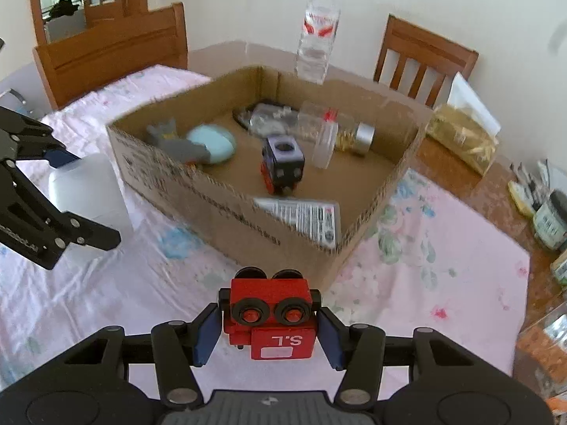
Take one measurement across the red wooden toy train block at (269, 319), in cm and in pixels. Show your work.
Real size ≈ 3.8 cm
Edge pixels: (269, 279), (269, 359)
Size in pixels = 359 - 279 = 80 px
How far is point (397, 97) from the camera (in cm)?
52.0
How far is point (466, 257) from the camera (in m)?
0.273
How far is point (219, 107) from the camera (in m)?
0.356
